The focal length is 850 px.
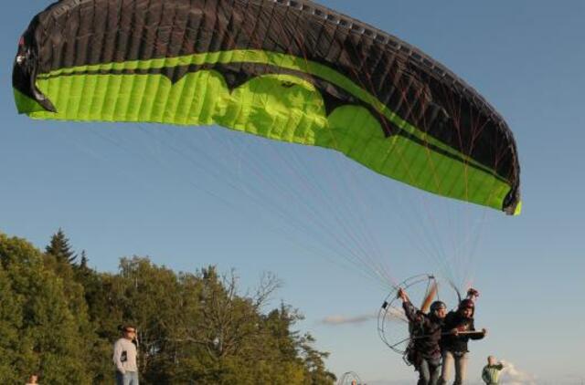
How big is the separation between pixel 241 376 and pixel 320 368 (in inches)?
964

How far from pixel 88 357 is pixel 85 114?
1513 inches

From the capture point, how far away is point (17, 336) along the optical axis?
38594 mm

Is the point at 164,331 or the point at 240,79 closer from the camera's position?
the point at 240,79

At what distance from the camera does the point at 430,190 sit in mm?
14359

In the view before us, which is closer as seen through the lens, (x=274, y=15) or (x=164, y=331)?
(x=274, y=15)

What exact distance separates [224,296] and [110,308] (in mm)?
14495

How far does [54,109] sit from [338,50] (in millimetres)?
4524

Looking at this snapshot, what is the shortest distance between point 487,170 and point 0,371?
2917 centimetres

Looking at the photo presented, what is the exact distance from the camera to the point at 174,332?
55.5 meters

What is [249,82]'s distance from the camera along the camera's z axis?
13344mm

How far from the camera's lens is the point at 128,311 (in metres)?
58.0

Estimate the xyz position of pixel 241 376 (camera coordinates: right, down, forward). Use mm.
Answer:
(-2475, 8984, 41375)

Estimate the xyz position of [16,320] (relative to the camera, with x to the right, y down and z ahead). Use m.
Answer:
(-12.52, 5.83, 38.53)

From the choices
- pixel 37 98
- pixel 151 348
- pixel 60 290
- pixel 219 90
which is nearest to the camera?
pixel 37 98

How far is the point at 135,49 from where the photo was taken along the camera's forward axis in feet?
40.5

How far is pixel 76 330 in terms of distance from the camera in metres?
43.4

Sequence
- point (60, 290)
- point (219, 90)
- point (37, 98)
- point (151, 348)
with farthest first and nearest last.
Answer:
point (151, 348) → point (60, 290) → point (219, 90) → point (37, 98)

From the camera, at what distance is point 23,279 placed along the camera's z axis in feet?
132

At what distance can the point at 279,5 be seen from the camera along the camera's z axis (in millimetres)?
12859

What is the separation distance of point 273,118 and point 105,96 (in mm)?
2767

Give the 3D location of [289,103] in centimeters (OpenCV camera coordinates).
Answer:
(-5, -145, 1376)

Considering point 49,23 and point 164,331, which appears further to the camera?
point 164,331
